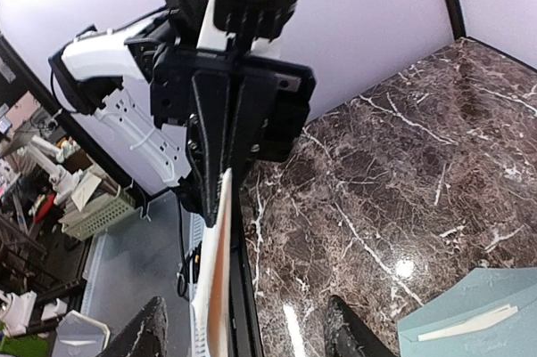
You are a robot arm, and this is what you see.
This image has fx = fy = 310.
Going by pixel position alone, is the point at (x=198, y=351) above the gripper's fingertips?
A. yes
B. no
B. no
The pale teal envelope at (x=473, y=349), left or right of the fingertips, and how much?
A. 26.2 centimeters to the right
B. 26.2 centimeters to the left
A. 26.2 centimeters to the right
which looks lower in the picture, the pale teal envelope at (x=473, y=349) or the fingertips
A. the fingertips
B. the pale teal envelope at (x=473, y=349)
B. the pale teal envelope at (x=473, y=349)
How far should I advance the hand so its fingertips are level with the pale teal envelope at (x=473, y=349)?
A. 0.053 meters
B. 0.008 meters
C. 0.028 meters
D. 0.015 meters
A. 0.053 meters
